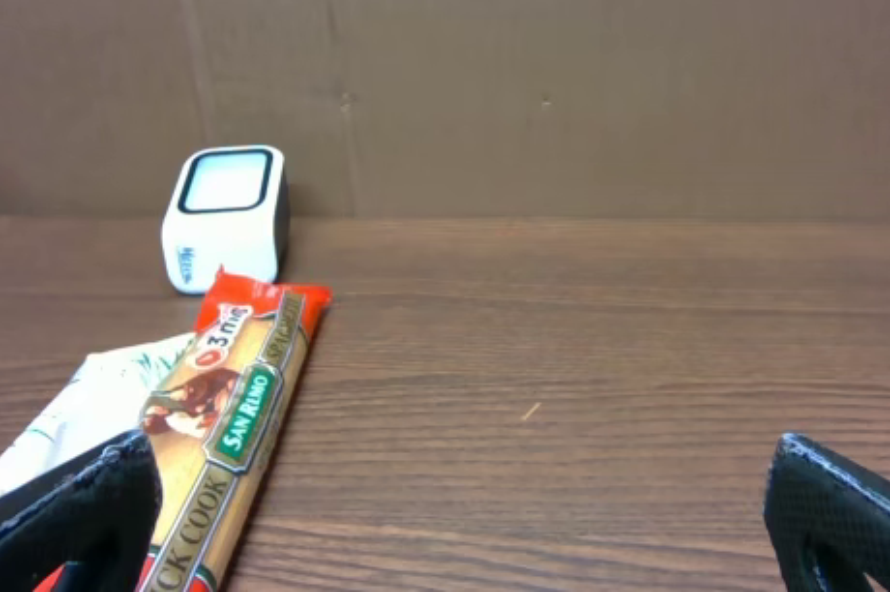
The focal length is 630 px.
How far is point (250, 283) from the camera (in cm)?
44.7
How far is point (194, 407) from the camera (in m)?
0.33
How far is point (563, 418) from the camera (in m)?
0.38
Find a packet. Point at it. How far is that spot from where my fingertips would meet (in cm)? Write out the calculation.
Where the fingertips would meet: at (457, 471), depth ~ 9.5 cm
Packet: at (217, 405), depth ~ 33.4 cm
Ahead = object depth - fingertip depth = 33.4 - 9.5 = 23.9 cm
Right of the fingertips ~ -12.9 cm
Down from the fingertips ~ 5.3 cm
Total distance = sqrt(ahead**2 + right**2 + down**2) = sqrt(23.9**2 + (-12.9)**2 + 5.3**2) = 27.7 cm
